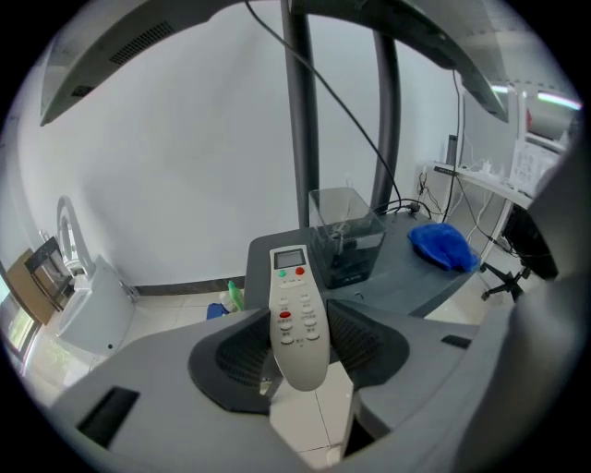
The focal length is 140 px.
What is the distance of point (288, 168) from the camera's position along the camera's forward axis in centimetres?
58.1

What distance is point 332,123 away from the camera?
1.647ft

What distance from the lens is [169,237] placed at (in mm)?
643

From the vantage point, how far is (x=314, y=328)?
0.264ft

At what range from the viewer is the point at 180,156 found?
0.459 meters

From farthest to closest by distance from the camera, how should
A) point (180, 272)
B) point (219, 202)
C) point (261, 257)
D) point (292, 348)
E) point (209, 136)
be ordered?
point (180, 272)
point (219, 202)
point (209, 136)
point (261, 257)
point (292, 348)

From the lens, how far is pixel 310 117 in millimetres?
195

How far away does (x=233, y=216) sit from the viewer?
2.137 ft

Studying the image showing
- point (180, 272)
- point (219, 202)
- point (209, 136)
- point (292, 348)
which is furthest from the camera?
point (180, 272)

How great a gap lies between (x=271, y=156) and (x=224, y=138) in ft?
0.690

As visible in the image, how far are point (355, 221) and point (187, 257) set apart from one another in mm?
942

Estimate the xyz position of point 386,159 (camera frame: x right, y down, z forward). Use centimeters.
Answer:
(20.3, -17.1, 25.9)

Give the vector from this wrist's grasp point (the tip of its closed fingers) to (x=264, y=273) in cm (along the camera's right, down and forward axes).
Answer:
(-5.7, 0.7, 10.1)

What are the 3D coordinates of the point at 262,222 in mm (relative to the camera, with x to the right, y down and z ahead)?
(-170, -67, 694)

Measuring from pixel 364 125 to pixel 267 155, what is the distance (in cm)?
47.6

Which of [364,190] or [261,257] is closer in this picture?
[261,257]

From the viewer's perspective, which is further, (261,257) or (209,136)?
(209,136)

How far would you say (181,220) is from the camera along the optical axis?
1.992 feet

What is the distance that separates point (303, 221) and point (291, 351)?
260 millimetres

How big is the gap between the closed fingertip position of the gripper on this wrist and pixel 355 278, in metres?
0.097

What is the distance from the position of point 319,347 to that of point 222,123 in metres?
0.710

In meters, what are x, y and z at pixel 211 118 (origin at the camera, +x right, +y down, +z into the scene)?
(-0.341, -0.474, 0.414)

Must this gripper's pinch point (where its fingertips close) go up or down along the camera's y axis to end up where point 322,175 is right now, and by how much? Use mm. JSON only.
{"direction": "up", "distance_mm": 338}

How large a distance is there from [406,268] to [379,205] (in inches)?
7.30

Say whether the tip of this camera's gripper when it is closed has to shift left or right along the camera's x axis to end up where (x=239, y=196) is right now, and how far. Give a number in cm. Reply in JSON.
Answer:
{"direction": "left", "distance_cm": 26.9}

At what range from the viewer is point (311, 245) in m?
0.234
